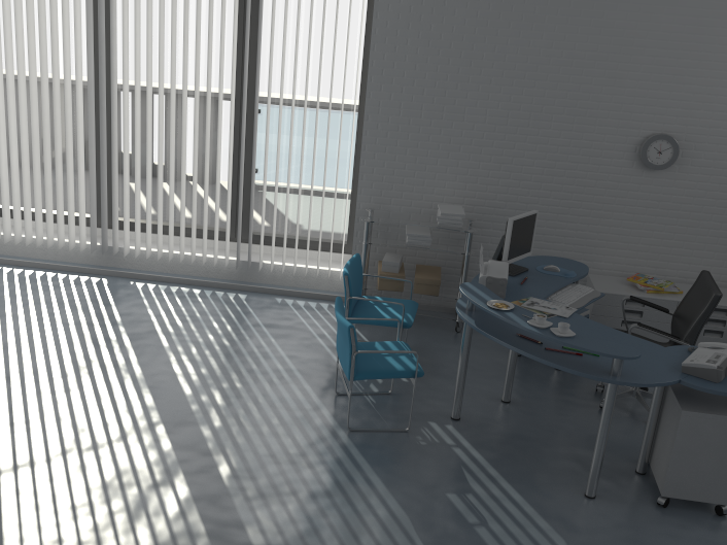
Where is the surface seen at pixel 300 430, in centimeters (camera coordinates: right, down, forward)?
(-39, 97, 559)

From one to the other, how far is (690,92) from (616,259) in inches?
54.3

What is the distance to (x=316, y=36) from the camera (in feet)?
25.3

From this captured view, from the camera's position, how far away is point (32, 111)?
24.8 ft

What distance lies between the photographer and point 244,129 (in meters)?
7.55

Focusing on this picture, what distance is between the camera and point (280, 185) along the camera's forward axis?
26.7 feet

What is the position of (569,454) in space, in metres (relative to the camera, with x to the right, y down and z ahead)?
(1.26, 1.11, 5.63)

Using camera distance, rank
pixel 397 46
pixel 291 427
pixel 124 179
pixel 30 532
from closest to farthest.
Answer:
pixel 30 532
pixel 291 427
pixel 397 46
pixel 124 179

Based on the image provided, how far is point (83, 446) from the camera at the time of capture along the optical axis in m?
5.16

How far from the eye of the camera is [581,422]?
19.8 feet

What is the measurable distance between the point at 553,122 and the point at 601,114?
360mm

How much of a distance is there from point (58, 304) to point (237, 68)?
2484 millimetres

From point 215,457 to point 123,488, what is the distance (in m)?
0.60

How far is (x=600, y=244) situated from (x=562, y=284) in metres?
1.33

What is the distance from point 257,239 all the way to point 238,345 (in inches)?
68.4

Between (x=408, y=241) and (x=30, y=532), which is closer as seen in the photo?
(x=30, y=532)

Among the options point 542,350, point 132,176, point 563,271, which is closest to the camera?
point 542,350

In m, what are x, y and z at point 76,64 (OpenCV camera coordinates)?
(-2.35, -1.70, 7.41)

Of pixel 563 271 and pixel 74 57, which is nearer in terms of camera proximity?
pixel 563 271

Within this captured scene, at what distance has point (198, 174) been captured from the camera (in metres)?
8.17

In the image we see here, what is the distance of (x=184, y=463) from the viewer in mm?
5101

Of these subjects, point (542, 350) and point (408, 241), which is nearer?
point (542, 350)

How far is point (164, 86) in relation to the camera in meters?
7.94
